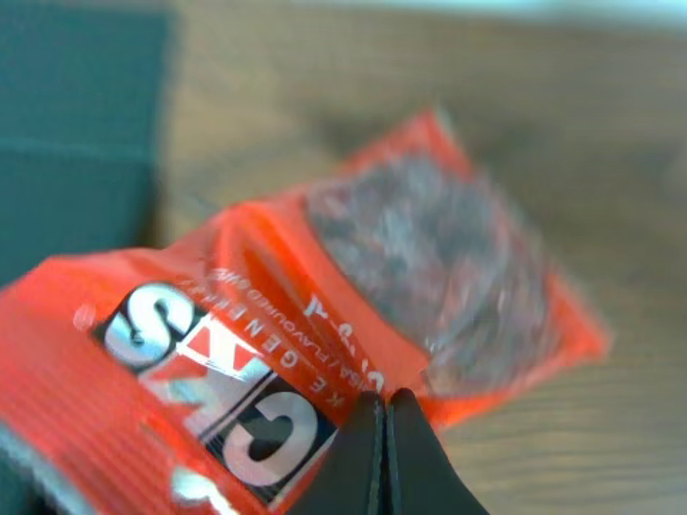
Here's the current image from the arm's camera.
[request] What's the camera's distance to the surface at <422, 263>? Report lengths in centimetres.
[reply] It's 21.6cm away.
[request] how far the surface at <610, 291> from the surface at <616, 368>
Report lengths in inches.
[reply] The distance is about 1.5in.
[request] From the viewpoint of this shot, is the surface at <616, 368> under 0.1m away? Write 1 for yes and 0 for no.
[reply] 0
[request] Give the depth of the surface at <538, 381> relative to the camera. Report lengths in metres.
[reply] Approximately 0.217m.
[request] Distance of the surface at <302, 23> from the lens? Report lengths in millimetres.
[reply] I'd say 235mm.
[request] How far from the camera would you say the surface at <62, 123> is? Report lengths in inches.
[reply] 9.0in from the camera.
